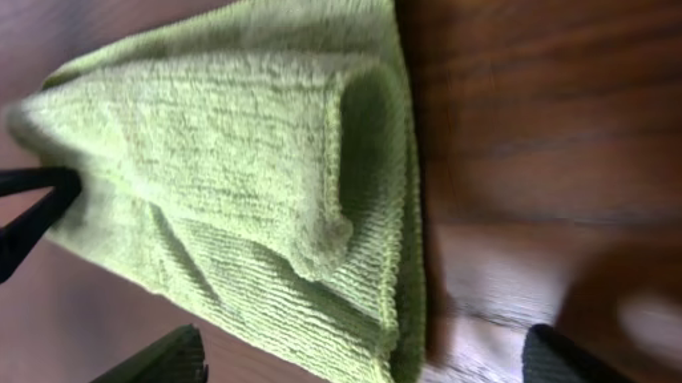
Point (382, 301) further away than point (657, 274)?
yes
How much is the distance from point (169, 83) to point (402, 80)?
95 mm
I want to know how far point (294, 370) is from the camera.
167 mm
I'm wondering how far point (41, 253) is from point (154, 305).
247 mm
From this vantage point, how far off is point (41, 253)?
420 mm
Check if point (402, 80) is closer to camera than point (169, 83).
yes
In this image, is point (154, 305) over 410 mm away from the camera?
no
